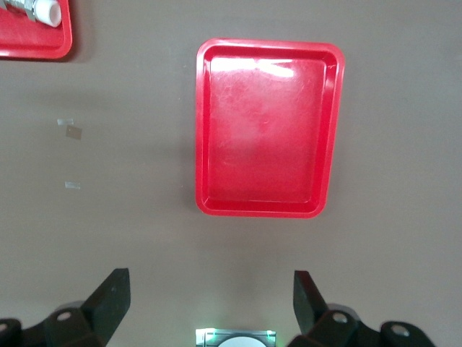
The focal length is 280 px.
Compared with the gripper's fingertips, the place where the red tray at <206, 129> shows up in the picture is higher.
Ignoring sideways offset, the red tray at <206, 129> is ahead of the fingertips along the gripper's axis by 39.0 cm.
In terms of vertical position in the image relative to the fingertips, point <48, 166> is further up.
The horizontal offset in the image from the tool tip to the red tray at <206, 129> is 3.7 cm to the left.
